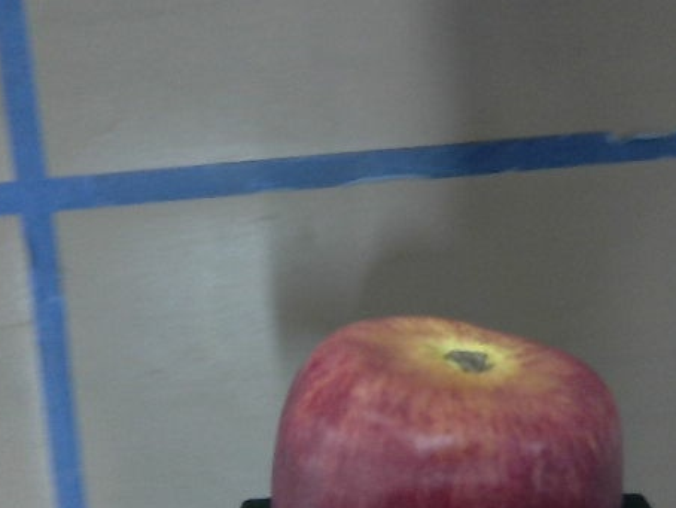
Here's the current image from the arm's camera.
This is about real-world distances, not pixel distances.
The distance from the point at (x=288, y=371) to the point at (x=326, y=119) is 0.08 m.
The z-distance from the camera to the point at (x=288, y=371) is 0.22 m.
The point at (x=285, y=163) lies at roughly 0.21 m from the camera.
From where the picture was taken, the point at (x=326, y=119) is about 0.21 m away.
The depth at the point at (x=663, y=289) is 0.22 m.
